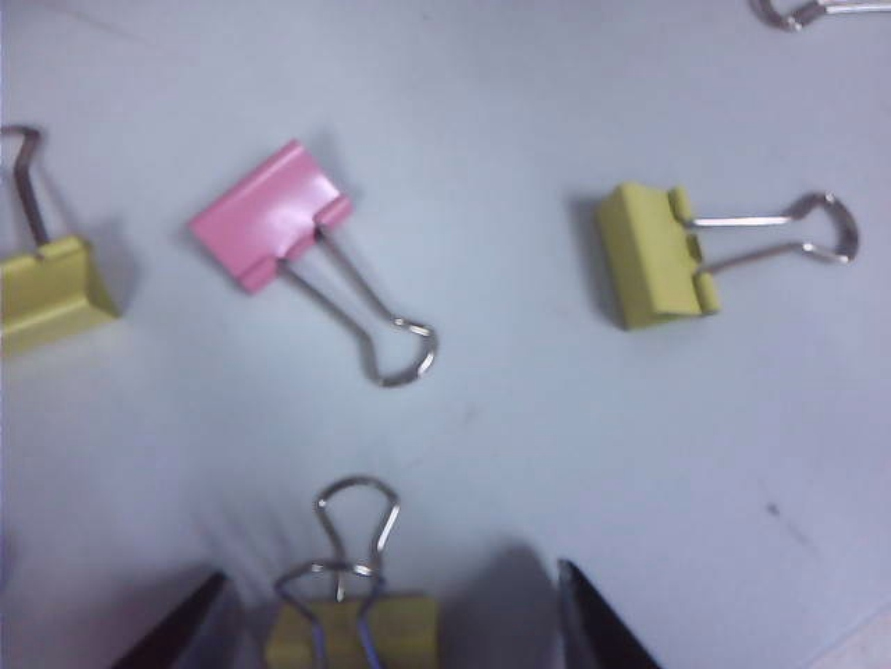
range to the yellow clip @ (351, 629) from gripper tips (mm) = 10
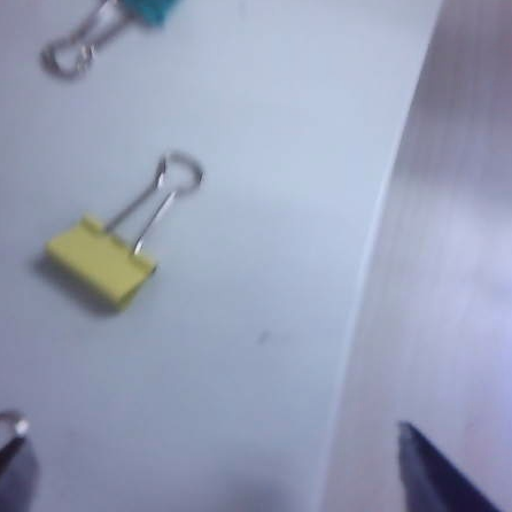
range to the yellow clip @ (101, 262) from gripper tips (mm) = 64
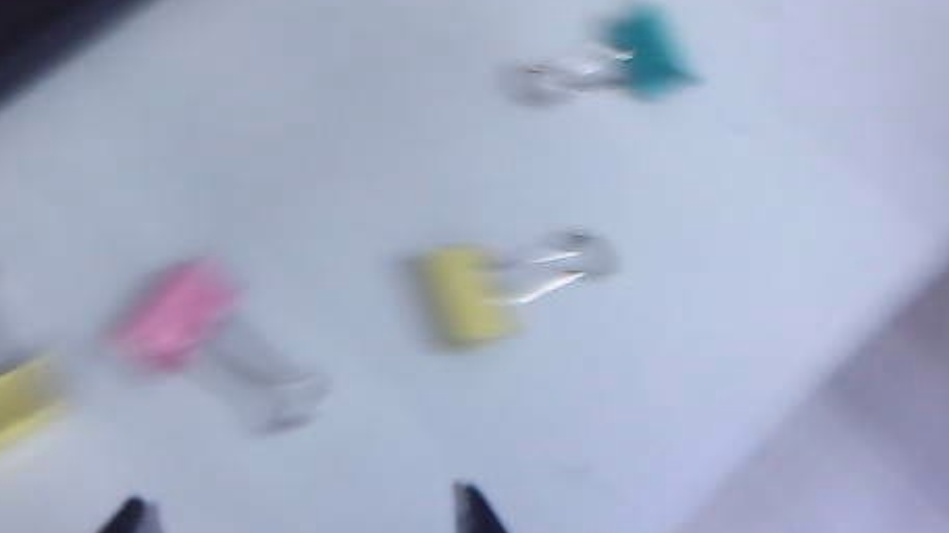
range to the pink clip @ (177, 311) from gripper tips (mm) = 146
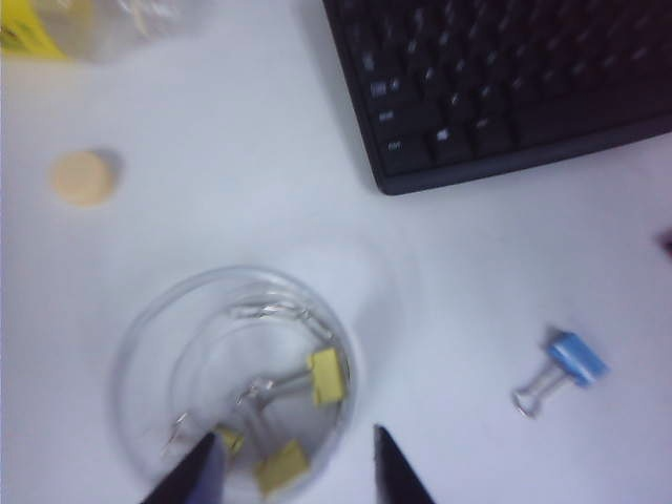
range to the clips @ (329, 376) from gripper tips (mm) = 150
